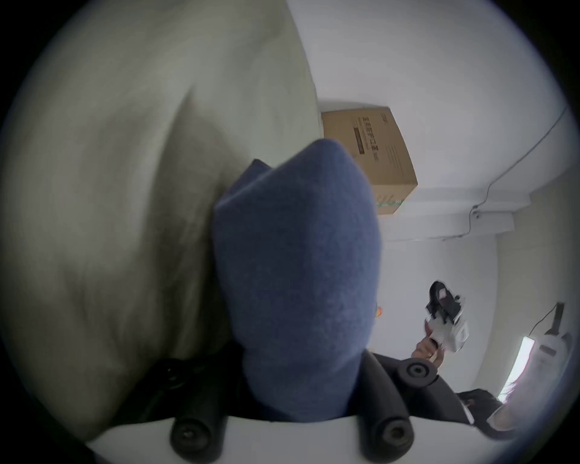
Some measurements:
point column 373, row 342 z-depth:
2305 mm
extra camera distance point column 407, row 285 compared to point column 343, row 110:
1484 mm
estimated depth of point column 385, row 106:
846 mm
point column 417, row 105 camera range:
746 mm
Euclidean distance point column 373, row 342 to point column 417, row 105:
3192 mm
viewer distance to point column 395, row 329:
2254 mm
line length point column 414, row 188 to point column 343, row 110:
686 mm
